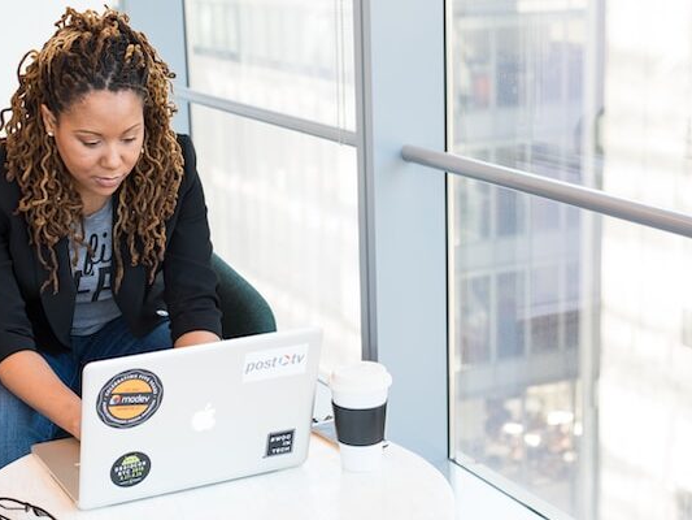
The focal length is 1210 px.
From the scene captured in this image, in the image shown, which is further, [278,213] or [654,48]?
[278,213]

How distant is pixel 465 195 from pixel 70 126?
0.93 m

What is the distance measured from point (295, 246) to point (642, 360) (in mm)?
1434

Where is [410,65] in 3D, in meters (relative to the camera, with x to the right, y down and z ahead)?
(0.12, -0.37, 2.30)

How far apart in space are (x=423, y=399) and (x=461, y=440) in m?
0.17

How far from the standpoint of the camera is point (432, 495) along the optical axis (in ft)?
5.09

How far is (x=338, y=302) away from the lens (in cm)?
315

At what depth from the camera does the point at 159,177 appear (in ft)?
6.39

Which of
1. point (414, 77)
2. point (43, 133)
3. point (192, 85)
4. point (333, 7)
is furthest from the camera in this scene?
point (192, 85)

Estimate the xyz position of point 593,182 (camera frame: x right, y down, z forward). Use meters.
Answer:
(0.44, -0.14, 2.17)

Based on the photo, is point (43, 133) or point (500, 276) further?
point (500, 276)

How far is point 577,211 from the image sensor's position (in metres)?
2.25

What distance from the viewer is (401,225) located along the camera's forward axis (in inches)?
93.6

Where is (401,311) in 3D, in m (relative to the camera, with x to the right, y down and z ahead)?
(0.11, 0.10, 2.42)

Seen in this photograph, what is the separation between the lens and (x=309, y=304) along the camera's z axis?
3.33 m

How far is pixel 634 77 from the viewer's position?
203cm

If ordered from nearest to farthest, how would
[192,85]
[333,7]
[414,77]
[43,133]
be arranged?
[43,133], [414,77], [333,7], [192,85]

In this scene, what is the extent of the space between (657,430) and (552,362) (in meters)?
0.29

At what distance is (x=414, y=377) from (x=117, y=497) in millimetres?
1057

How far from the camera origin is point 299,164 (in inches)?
130

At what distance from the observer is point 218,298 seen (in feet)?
6.96

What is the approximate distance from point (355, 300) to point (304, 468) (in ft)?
4.73

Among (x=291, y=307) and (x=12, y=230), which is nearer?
(x=12, y=230)
